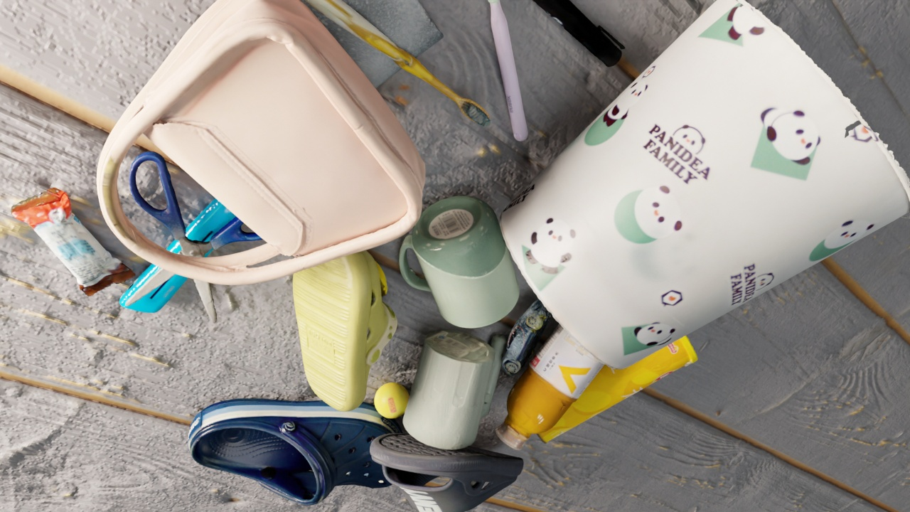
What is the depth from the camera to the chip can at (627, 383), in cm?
80.2
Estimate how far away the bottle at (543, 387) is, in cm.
74.6
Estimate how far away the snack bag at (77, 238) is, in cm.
53.1
